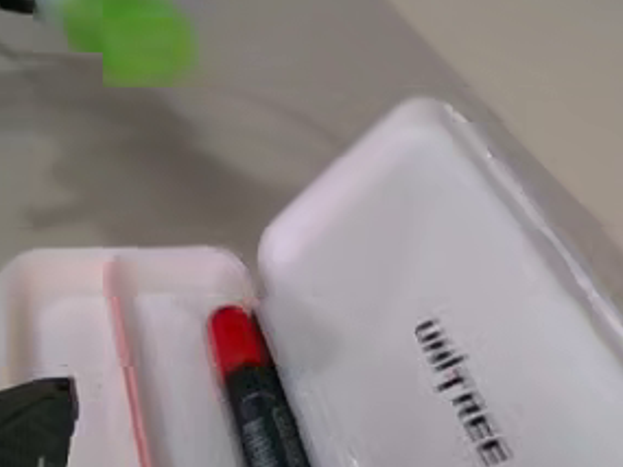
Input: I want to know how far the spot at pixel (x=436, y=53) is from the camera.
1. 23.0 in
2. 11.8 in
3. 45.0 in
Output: 1
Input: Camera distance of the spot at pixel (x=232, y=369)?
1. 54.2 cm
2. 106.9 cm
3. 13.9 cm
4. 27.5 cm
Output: 4
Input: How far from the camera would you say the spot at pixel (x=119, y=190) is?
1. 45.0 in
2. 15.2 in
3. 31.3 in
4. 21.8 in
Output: 2
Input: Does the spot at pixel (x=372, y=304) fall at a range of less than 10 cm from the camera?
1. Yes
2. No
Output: 2
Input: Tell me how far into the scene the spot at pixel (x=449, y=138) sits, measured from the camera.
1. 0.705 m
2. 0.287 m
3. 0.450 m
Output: 2
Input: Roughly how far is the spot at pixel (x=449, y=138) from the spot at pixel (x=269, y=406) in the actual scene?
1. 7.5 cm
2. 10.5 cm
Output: 2
